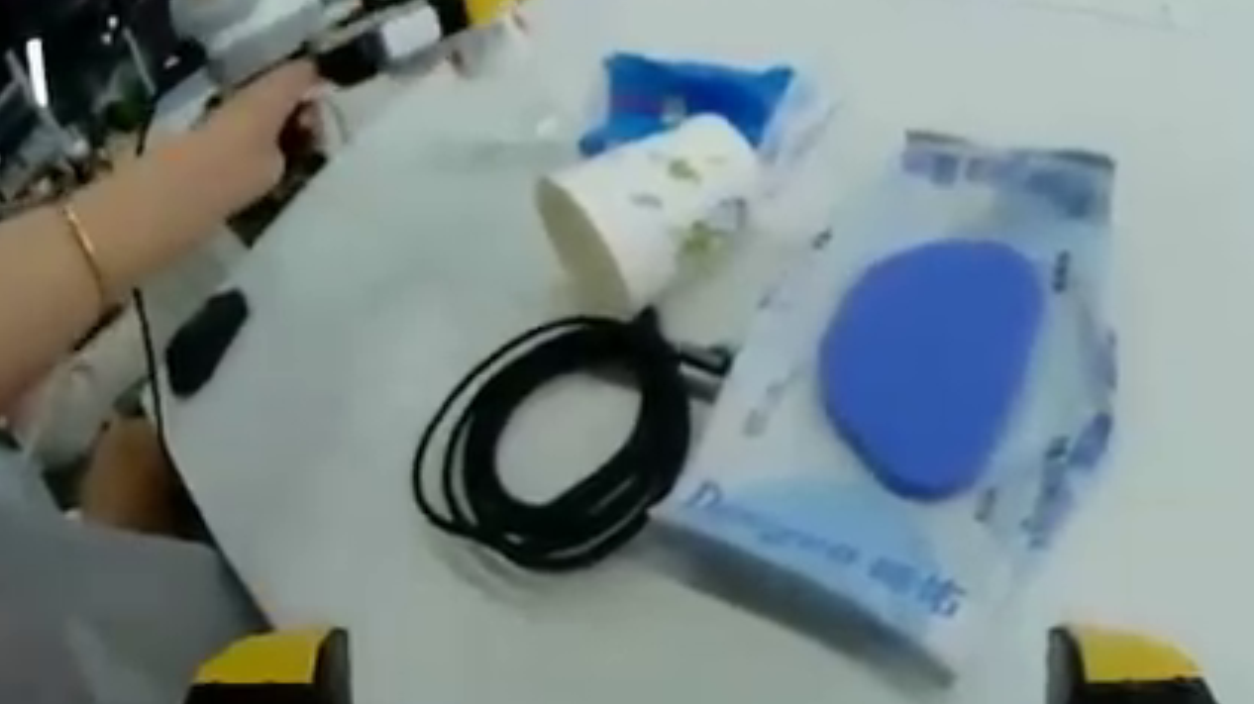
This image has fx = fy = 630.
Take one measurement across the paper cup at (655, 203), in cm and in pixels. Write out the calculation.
Actual size ≈ 5.8 cm
Endpoints: (630, 143), (685, 274)
Size in pixels = √((685 - 630)² + (274 - 143)²) = 142 px
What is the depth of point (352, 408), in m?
0.30
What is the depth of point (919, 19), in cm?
37.7
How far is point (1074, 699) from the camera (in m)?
0.07
